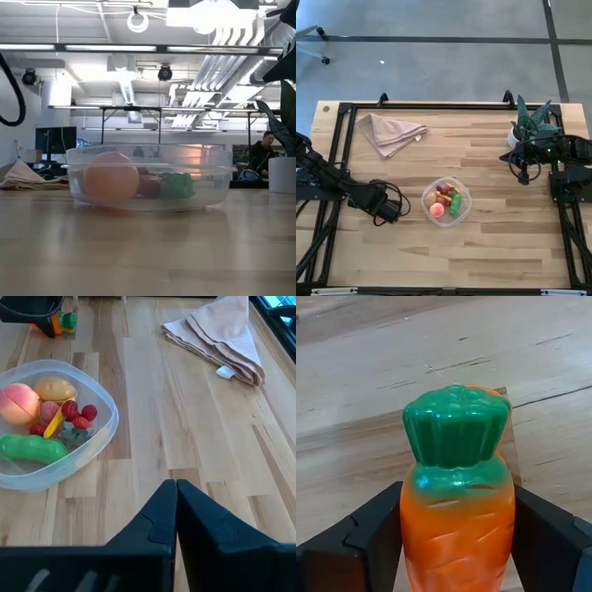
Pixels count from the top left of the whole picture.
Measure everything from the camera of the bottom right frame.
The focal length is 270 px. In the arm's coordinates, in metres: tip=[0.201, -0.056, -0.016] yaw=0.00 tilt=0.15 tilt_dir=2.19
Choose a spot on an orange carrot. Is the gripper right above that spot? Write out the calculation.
Orange carrot: at (456, 521)
Where the gripper would land: (458, 495)
Offset right in the picture ≈ -0.001 m
Offset up in the picture ≈ 0.005 m (measured parallel to the ground, though from here the point appears below the landing spot)
Picture right, in the arm's axes = (cos(yaw), sin(yaw)) = (cos(0.00), sin(0.00)) = (1.000, 0.000)
Picture up, in the arm's axes = (-sin(yaw), cos(yaw)) = (0.000, 1.000)
Move = offset right · picture right + offset up · picture up = -0.001 · (1.000, 0.000) + 0.005 · (0.000, 1.000) = (-0.001, 0.005) m
New position = tip + move = (0.201, -0.056) + (-0.001, 0.005) = (0.200, -0.051) m
Length of the move = √((-0.001)² + 0.005²) = 0.005 m
Lined up (within 0.02 m)? 0.005 < 0.02, so yes
